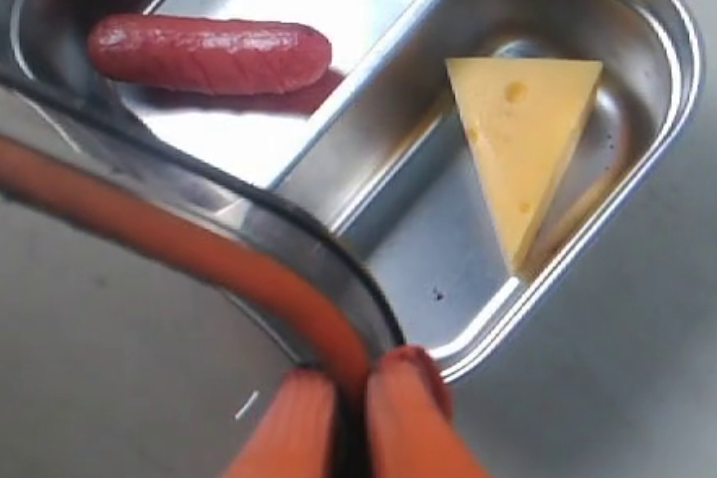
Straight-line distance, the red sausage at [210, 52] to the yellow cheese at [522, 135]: 4.7 in.
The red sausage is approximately 1.2 in in width.
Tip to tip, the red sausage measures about 3.7 in.
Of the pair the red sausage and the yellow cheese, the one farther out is the red sausage.
